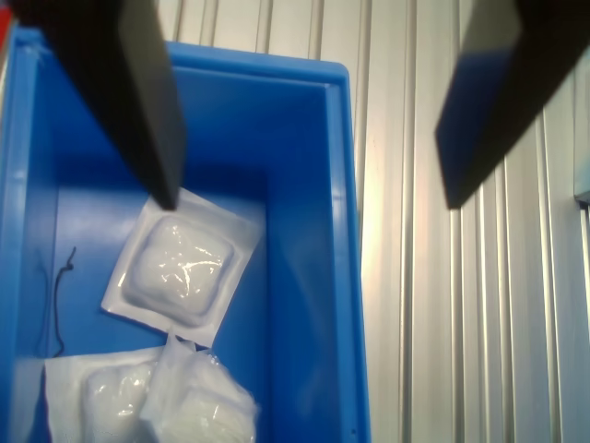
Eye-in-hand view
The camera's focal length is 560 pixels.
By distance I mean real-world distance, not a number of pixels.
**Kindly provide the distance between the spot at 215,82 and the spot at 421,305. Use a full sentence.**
The Euclidean distance from the spot at 215,82 to the spot at 421,305 measures 22.5 cm.

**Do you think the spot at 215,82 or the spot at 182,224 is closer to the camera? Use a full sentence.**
Of the spot at 182,224 and the spot at 215,82, the one nearer the lens is the spot at 215,82.

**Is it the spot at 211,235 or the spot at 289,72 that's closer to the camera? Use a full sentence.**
For the spot at 211,235 versus the spot at 289,72, closer to the camera is the spot at 289,72.

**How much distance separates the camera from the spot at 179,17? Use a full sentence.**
The camera's distance to the spot at 179,17 comes out to 39.7 cm.

